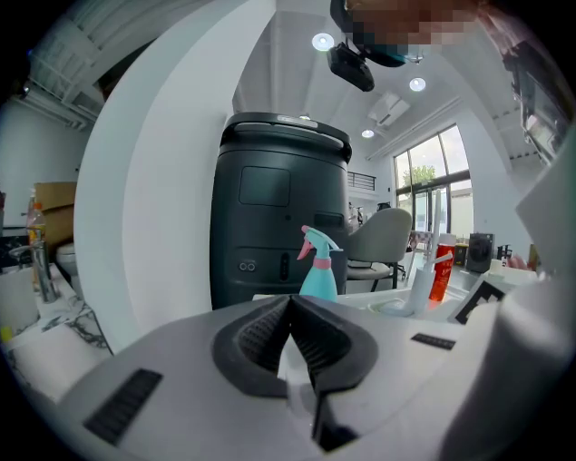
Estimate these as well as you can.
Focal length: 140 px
1. Looking at this photo, what's the depth of the dark cylindrical machine @ (279, 210)?
40.1 cm.
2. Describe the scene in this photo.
This is a wide-angle view inside a bright room with white walls, a high ceiling with round lights, and tall windows. A large dark rounded machine stands in the middle, with bottles and a chair to its right. At the left, past a white wall or pillar, there are a cardboard box and other items.
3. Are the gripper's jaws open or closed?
Closed, or nearly so, at the tips.
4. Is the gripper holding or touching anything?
Nothing that can be seen.
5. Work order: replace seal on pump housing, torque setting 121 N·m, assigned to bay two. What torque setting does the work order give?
The work order gives a torque setting of 121 N·m.
6. i need the depth for the point at (315, 267)
22.4 cm.
